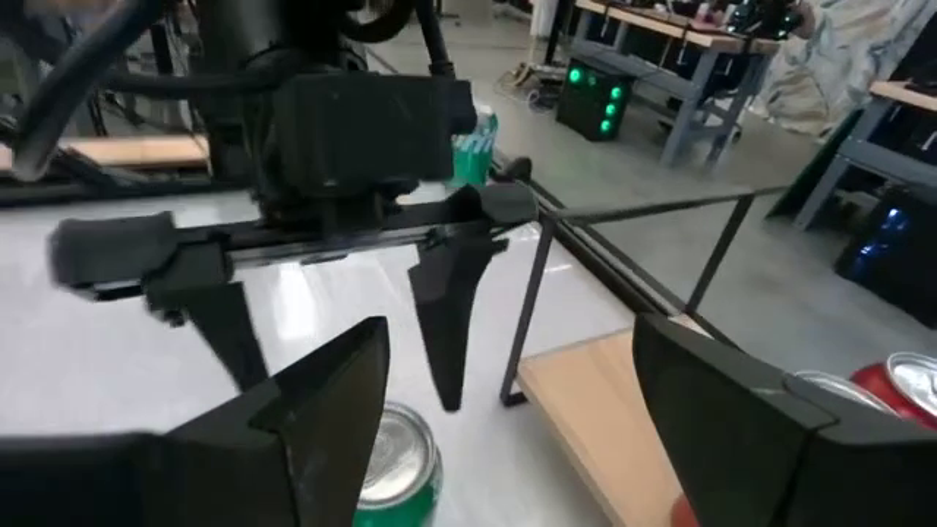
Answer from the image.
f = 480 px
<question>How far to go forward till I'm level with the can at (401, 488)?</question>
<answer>5.9 cm</answer>
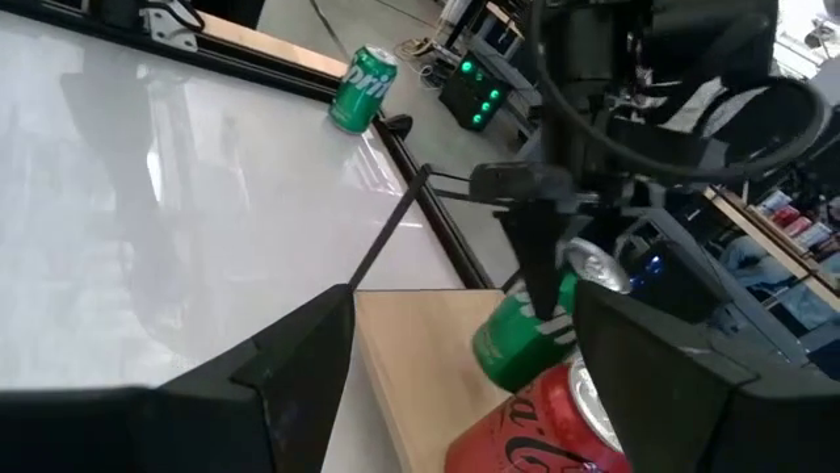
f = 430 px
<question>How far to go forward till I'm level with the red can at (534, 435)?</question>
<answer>7.5 cm</answer>
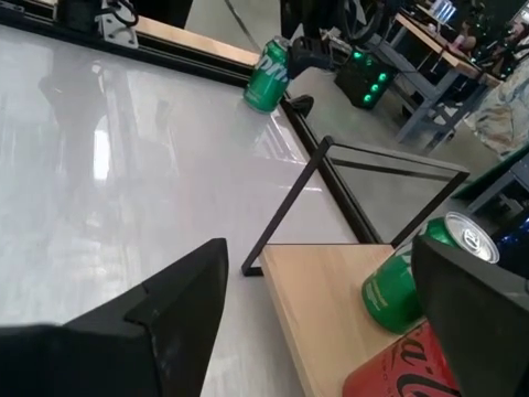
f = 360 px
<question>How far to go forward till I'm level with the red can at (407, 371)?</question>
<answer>7.5 cm</answer>
